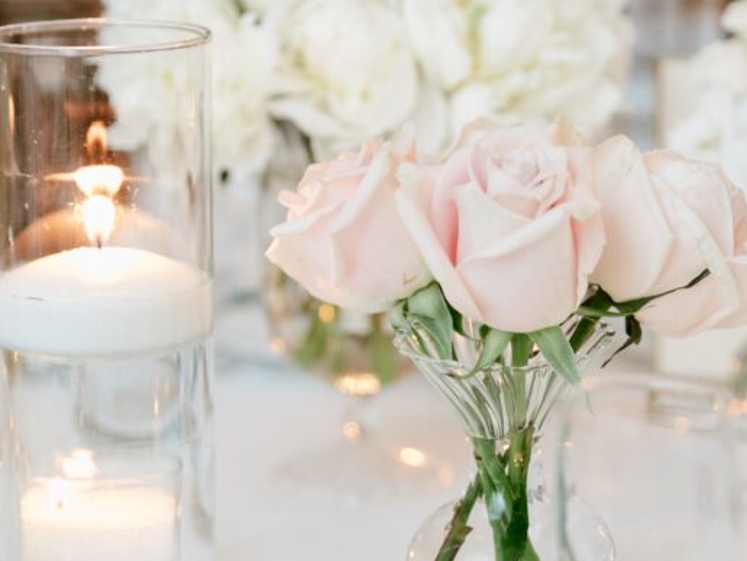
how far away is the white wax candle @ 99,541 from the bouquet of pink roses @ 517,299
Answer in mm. distance from the bouquet of pink roses @ 517,299 to the white wax candle @ 99,541 is roughly 214 mm
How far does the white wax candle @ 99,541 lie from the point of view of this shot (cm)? Seen from the camera, the white wax candle @ 99,541 lies at a depth of 107.0 cm.
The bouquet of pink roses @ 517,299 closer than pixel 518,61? yes
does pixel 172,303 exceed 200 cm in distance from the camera no
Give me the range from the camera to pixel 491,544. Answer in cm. Relative to the camera, pixel 491,544 sits at a depth of 103.7 cm.
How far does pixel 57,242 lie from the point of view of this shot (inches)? Pixel 57,242 lies at roughly 42.1 in from the camera.
